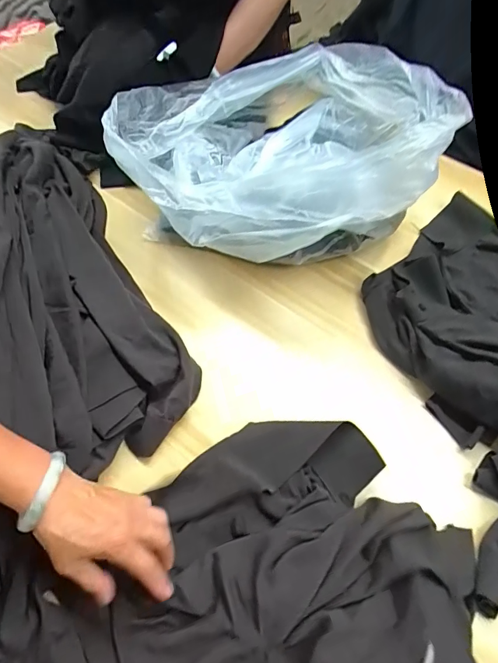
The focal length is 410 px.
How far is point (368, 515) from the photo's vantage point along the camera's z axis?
44.1 centimetres

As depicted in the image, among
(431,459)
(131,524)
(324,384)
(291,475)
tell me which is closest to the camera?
(131,524)

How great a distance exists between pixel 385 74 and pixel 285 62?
13.9cm

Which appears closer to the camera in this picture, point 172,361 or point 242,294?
point 172,361

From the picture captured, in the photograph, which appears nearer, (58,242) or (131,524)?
(131,524)

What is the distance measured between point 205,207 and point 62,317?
219 mm

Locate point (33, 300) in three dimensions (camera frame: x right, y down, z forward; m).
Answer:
(-0.262, -0.037, 0.494)

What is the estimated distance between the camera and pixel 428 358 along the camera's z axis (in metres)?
0.519

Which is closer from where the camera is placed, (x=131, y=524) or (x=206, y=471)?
(x=131, y=524)

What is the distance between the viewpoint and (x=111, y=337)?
0.497 metres

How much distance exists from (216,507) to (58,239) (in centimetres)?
38.6

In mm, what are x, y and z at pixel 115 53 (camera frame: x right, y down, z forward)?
(-219, -455, 665)

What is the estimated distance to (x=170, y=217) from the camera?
516 millimetres

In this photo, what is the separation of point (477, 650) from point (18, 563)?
0.477 m

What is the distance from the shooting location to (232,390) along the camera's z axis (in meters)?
0.605

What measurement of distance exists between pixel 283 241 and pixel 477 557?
413mm

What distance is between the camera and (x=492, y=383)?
480 mm

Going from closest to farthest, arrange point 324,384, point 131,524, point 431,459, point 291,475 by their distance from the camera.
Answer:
point 131,524, point 291,475, point 431,459, point 324,384

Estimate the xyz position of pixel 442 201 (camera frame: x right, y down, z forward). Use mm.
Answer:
(321, -215, 674)

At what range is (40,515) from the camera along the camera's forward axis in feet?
1.145

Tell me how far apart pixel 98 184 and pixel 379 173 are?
50.0 cm

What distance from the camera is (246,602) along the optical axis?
0.403 meters

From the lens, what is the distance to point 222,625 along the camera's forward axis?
0.398 metres
